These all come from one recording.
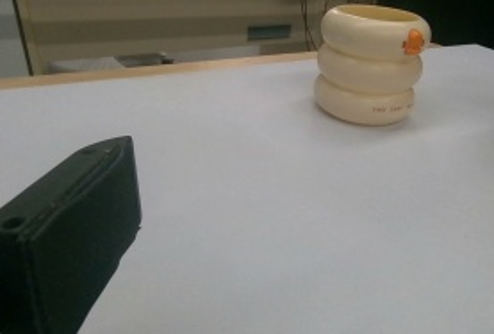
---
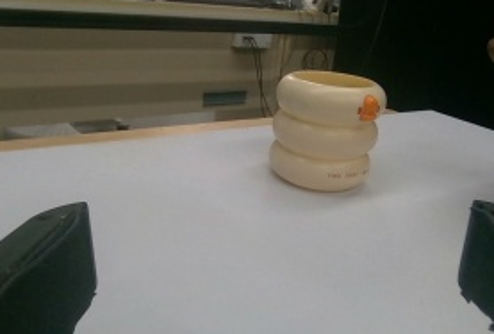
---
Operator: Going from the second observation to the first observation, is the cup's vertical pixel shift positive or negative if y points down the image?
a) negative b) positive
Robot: a)
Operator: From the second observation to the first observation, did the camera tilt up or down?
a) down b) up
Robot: a)
